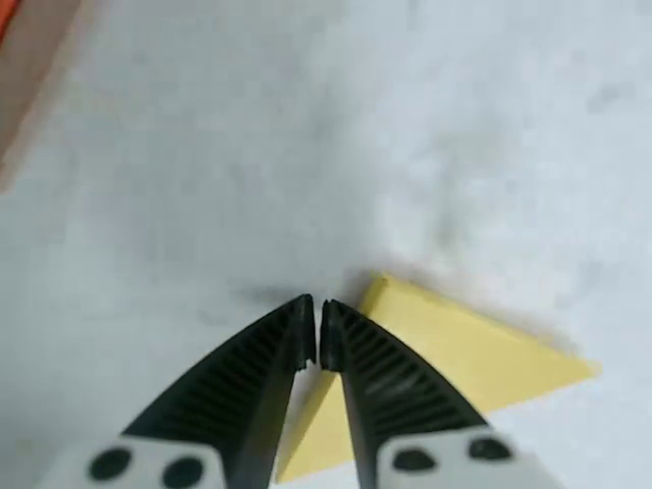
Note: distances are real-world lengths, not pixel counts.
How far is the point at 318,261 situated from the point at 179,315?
39mm

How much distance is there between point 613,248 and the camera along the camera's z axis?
123 mm

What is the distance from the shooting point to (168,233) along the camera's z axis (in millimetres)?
114

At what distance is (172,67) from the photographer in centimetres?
10.4

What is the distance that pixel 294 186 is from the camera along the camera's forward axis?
4.44 inches

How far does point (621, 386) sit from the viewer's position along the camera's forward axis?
0.444ft

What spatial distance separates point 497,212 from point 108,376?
0.112 meters

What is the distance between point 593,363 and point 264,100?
11.6 cm

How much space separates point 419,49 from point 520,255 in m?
0.058

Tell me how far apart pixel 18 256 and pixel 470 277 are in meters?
0.114

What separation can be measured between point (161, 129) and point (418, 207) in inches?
2.54

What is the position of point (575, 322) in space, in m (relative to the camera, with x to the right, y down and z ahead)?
(0.066, 0.022, 0.128)

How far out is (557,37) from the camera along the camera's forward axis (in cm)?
10.7

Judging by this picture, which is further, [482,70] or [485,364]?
[485,364]

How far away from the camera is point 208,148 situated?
0.109 m

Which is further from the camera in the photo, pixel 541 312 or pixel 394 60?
pixel 541 312

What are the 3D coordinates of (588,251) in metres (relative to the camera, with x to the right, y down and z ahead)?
(0.067, 0.002, 0.122)

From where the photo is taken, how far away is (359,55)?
105 mm

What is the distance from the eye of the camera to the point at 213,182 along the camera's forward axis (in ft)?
0.365

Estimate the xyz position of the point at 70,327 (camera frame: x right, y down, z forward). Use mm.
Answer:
(-69, 21, 119)
